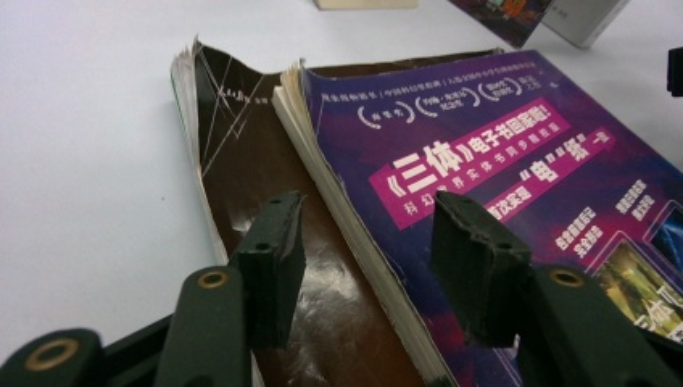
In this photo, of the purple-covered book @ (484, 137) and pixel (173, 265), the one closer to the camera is pixel (173, 265).
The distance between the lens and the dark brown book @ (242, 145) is 141 mm.
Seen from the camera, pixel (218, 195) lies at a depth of 124 mm.
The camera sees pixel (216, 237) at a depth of 114 mm.
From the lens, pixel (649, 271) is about 143 mm away.
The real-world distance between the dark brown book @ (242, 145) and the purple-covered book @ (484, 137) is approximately 110 mm.
